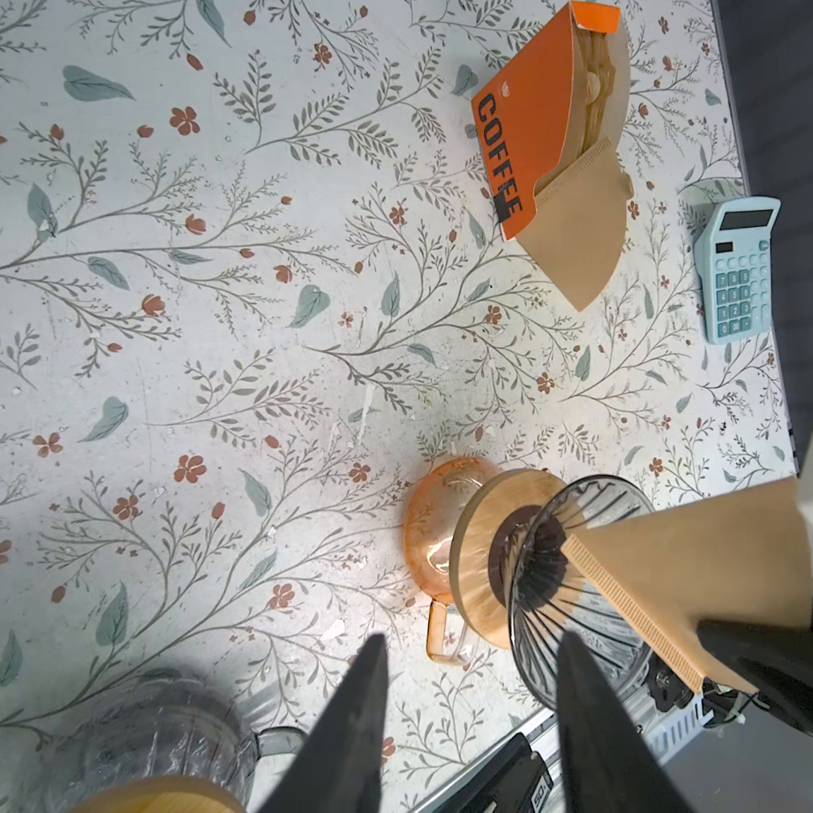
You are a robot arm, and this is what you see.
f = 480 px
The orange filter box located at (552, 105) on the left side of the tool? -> No
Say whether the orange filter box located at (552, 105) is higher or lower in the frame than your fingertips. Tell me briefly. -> In the frame, the orange filter box located at (552, 105) appears higher than the fingertips.
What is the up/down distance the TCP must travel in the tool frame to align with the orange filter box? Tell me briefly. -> Approximately 0.105 m up.
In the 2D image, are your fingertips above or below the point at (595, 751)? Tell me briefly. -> The fingertips appear above the point at (595, 751) in the 2D image.
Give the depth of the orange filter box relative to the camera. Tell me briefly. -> Depth: 0.333 m.
